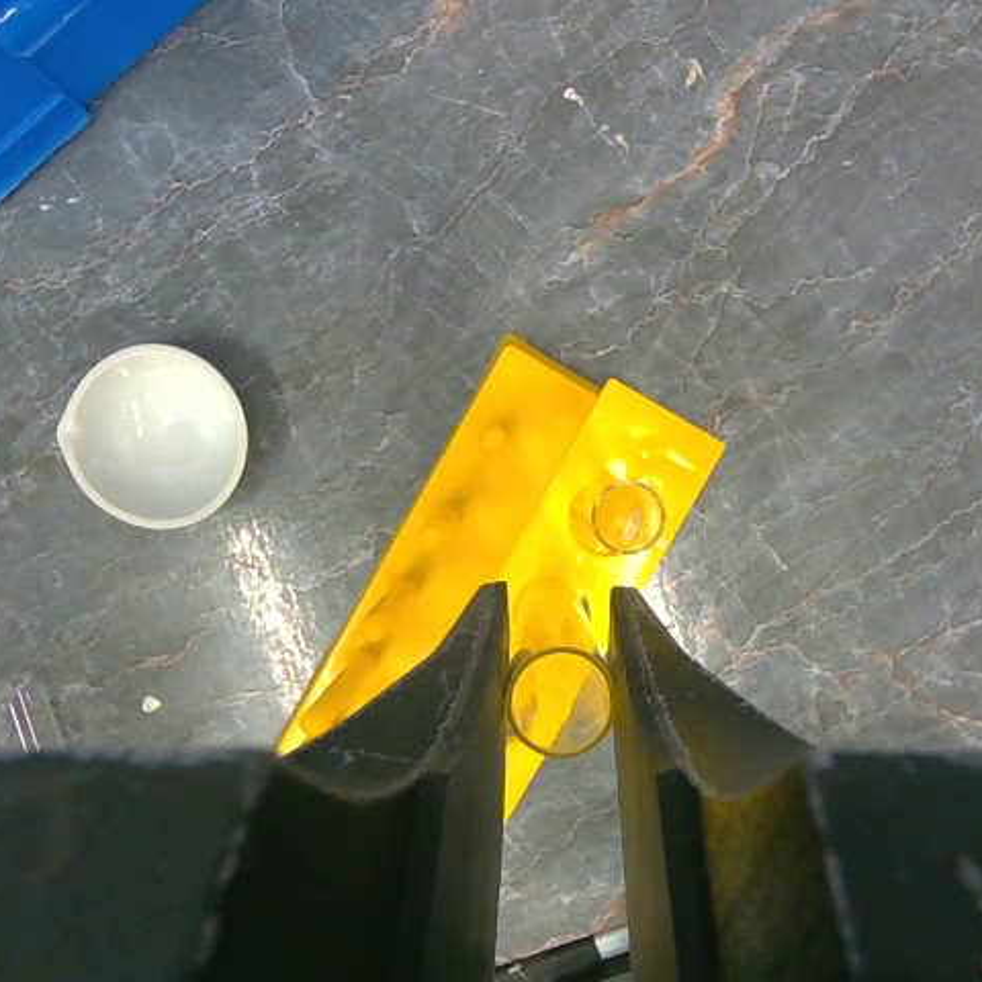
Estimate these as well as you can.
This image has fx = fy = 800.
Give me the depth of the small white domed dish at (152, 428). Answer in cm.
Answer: around 29.2cm
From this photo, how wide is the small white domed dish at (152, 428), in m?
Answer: around 0.065m
